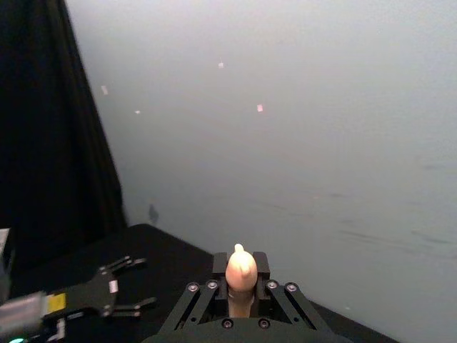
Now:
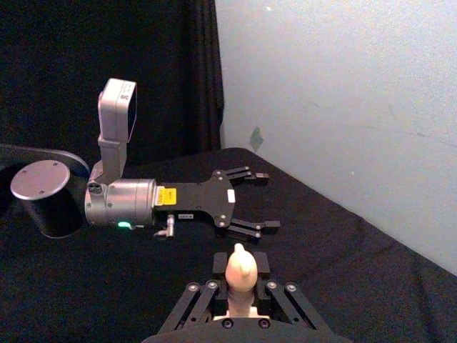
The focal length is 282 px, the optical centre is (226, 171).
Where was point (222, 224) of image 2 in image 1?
[106, 313]
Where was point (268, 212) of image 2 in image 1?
[165, 282]
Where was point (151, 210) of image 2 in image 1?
[40, 320]
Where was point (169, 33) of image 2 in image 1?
[55, 134]
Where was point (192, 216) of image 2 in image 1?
[81, 313]
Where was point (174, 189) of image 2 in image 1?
[63, 294]
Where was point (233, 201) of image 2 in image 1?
[115, 290]
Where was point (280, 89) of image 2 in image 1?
[160, 172]
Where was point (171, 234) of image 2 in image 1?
[61, 336]
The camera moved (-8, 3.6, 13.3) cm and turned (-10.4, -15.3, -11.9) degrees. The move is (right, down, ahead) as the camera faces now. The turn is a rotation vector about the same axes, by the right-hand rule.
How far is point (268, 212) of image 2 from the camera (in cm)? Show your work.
Match in image 1: (165, 282)
Lens distortion: small
Corrected for the turn = (165, 282) rotated by (10.4, 15.3, 11.9) degrees = (227, 218)
Shift in x = 227 − 268 = -41 px
Pixels from centre = 227 − 226 = 1 px
Depth = (focal length × move right − pixels from centre × move ahead) / shift = (282 × (-8) − 1 × 13.3) / (-41) = (-2256 − 13.3) / (-41) = -2269.3 / (-41) = 55.3 cm
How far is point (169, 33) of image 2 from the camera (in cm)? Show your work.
Match in image 1: (55, 134)
Lens distortion: small
Corrected for the turn = (55, 134) rotated by (10.4, 15.3, 11.9) degrees = (155, 62)
Shift in y = 62 − 33 = 29 px
Pixels from centre = 62 − 171 = -109 px
Depth = (focal length × move down − pixels from centre × move ahead) / shift = (282 × 3.6 − (-109) × 13.3) / 29 = (1015.2 − (-1449.7)) / 29 = 2464.9 / 29 = 85.0 cm
